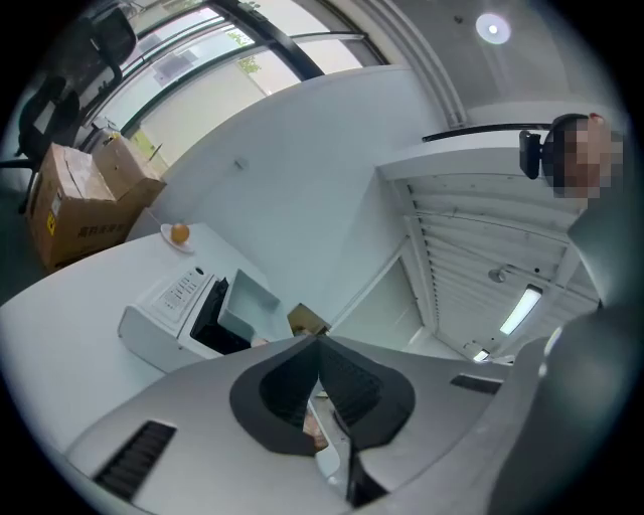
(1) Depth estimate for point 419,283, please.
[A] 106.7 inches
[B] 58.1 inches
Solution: A
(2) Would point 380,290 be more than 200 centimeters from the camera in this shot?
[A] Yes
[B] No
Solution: A
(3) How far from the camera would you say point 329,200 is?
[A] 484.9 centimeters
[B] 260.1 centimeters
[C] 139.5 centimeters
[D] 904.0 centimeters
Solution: C
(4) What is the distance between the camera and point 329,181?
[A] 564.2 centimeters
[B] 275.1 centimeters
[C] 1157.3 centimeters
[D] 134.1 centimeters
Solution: D
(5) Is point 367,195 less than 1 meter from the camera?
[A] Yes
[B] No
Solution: B
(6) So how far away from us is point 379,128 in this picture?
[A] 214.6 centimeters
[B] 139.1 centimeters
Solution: B
